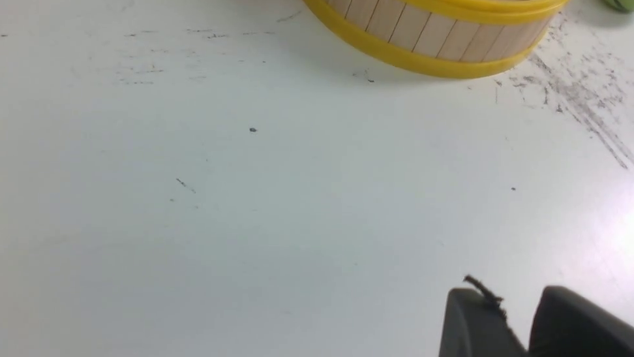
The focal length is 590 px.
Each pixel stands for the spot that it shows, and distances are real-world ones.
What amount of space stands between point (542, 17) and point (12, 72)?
356mm

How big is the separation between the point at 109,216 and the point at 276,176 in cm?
10.0

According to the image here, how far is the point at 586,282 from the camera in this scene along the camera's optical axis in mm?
370

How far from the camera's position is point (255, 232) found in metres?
0.330

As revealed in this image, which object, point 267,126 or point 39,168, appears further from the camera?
point 267,126

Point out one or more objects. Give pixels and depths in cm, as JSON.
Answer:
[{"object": "basket", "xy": [422, 31], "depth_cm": 41.0}]

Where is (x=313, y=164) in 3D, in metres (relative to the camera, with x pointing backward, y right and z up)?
(-0.369, -0.002, 0.009)

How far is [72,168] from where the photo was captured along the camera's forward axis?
0.324 metres

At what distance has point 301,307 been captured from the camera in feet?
1.023

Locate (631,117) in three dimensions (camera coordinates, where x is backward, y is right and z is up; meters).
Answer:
(-0.475, 0.243, 0.047)

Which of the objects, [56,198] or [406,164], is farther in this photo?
[406,164]

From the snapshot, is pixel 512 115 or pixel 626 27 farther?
pixel 626 27

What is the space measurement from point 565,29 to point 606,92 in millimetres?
72

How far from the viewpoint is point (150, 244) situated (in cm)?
31.0

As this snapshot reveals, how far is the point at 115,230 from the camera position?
0.309m

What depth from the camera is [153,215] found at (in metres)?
0.321

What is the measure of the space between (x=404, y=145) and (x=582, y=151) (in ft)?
0.451

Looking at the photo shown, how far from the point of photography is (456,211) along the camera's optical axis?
377 millimetres
